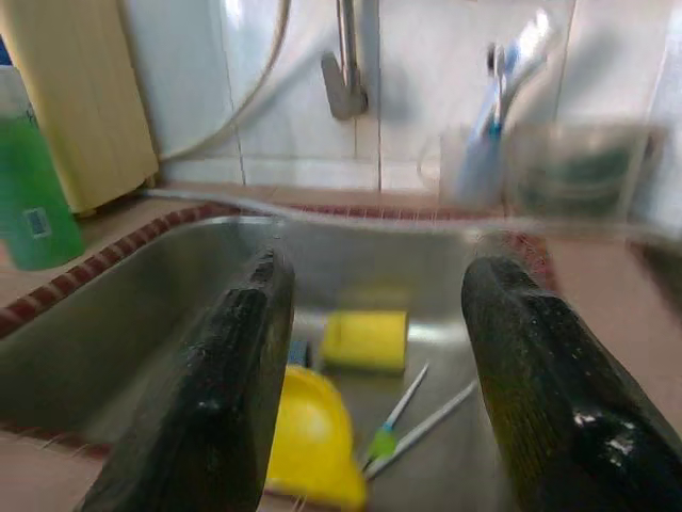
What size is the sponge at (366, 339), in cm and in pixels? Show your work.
Actual size ≈ 9.1 cm
Endpoints: (324, 337), (405, 342)
Size in the image = √((405 − 324)² + (342 − 337)²) = 81 px
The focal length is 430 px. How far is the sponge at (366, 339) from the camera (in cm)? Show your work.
Depth = focal length × actual size ÷ size in the image = 430 × 9.1 ÷ 81 = 48.3 cm
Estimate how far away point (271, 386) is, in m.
0.074
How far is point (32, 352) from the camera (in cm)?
33.9
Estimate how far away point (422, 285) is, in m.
0.478
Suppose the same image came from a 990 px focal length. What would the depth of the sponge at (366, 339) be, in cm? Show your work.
Depth = focal length × actual size ÷ size in the image = 990 × 9.1 ÷ 81 = 111.2 cm
